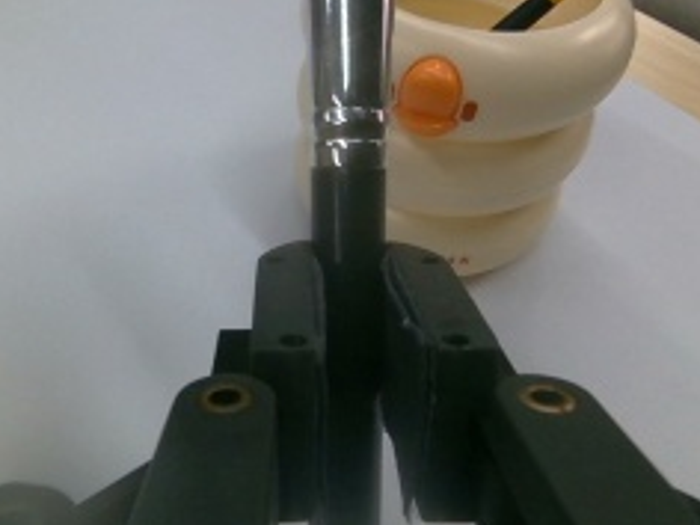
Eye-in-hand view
**Question:** Using depth, how far is the brush at column 348, row 126 from point column 241, row 194?
**Answer:** 7.4 inches.

**Question:** Tell me how far into the scene point column 241, row 194 sits, measured from the camera.
**Answer:** 10.5 inches.

**Question:** For point column 529, row 206 and the brush at column 348, row 126, which is farther from the camera?
**Answer:** Point column 529, row 206.

**Question:** Is point column 434, row 422 less than 1.7 inches from the camera?
**Answer:** No.

**Question:** How distant is point column 372, row 99 from point column 434, row 422?
**Answer:** 1.6 inches.

**Question:** What's the z-distance of point column 422, row 384 from the camera?
**Answer:** 3.0 inches.

**Question:** depth from camera for point column 372, row 99
**Answer:** 3.4 inches.

**Question:** In this picture, how far from the camera is point column 449, row 395?
**Answer:** 2.9 inches.

